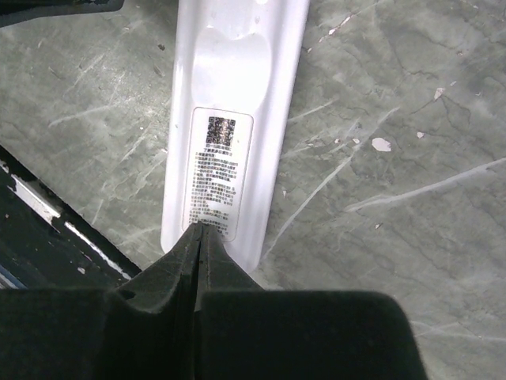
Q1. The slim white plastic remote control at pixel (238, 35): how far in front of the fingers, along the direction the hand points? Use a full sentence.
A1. The slim white plastic remote control at pixel (238, 35) lies ahead of the gripper tips, along the gripper axis, by 4.1 cm.

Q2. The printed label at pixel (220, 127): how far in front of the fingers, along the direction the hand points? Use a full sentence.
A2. The printed label at pixel (220, 127) lies ahead of the gripper tips, along the gripper axis, by 2.3 cm.

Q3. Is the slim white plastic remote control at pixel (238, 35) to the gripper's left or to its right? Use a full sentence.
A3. In this image, the slim white plastic remote control at pixel (238, 35) sits on the gripper's right.

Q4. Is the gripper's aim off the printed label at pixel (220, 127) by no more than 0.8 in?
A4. no

